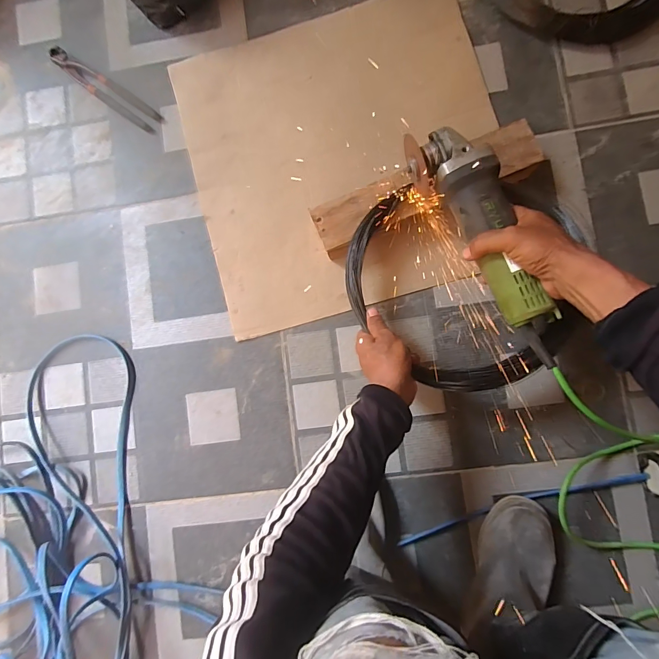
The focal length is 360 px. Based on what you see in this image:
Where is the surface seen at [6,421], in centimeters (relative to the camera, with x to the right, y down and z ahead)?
(-56.1, 15.9, 63.0)

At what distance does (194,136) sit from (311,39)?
258 mm

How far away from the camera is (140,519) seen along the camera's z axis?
0.607 m

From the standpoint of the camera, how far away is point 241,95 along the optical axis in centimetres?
64.0

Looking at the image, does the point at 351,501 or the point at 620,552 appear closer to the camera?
the point at 351,501

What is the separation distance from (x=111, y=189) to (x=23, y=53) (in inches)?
12.81

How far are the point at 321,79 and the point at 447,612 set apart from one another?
85.9 centimetres

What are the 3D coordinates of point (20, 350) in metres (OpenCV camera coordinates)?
(-0.553, 0.037, 0.649)

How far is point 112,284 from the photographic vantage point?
0.634m

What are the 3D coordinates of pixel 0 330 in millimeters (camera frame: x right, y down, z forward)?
(-591, 1, 653)

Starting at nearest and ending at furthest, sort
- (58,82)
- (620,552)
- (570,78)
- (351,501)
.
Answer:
(351,501) < (620,552) < (570,78) < (58,82)

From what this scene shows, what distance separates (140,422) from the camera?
1.996ft

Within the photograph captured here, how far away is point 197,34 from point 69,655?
1007mm

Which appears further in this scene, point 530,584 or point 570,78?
point 570,78

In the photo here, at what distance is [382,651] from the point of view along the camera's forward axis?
183 millimetres

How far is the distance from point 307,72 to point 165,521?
0.785m

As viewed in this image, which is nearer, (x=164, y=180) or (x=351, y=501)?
(x=351, y=501)

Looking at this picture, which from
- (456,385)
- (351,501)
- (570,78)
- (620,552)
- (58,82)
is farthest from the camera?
(58,82)

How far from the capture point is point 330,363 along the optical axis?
588mm

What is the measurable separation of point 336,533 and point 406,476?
27.3 centimetres

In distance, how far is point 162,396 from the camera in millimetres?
607

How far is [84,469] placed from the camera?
613 mm

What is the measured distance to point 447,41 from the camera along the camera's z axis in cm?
60.8
